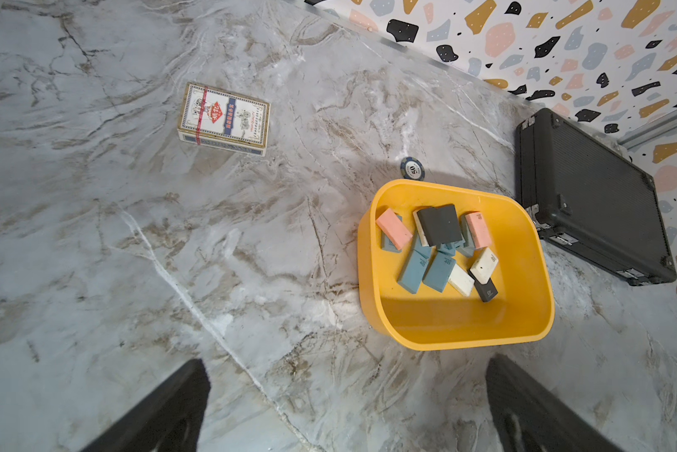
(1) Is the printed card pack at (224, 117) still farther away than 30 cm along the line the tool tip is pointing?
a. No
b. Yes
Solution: a. No
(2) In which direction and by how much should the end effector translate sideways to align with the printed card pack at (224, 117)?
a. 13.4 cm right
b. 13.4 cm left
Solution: b. 13.4 cm left
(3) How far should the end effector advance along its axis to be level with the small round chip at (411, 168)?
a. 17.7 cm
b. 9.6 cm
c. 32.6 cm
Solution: c. 32.6 cm
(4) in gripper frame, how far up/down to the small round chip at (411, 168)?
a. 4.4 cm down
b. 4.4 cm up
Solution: a. 4.4 cm down
